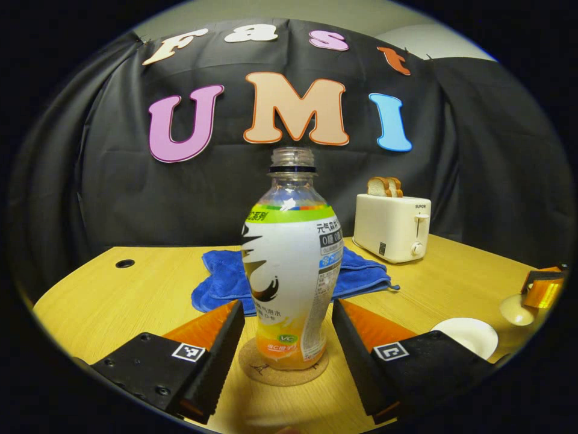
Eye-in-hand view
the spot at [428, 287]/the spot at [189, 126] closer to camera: the spot at [428, 287]
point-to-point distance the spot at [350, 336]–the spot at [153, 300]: 250 mm
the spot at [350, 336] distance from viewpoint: 87 mm
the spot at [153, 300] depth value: 192 mm
